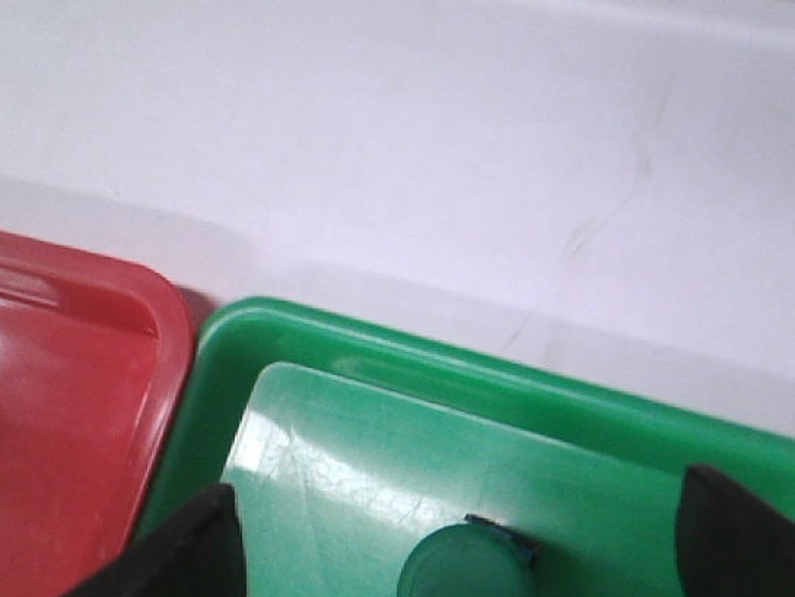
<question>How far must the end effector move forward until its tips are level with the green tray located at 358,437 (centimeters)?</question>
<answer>15.6 centimeters</answer>
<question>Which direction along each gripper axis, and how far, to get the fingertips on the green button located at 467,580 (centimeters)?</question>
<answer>Right: 0.1 centimeters, down: 6.0 centimeters, forward: 6.1 centimeters</answer>
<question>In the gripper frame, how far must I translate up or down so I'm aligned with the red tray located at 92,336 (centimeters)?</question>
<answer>Down: 3.9 centimeters</answer>
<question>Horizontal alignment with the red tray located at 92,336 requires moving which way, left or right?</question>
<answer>Left</answer>
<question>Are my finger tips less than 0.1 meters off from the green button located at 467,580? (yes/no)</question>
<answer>Yes</answer>
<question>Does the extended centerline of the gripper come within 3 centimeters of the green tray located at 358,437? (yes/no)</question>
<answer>No</answer>
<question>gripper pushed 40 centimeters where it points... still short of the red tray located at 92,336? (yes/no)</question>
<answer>No</answer>
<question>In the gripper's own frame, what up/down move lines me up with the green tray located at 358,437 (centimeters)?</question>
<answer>Down: 6.9 centimeters</answer>
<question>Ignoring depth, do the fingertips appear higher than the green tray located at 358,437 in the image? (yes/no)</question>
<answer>No</answer>
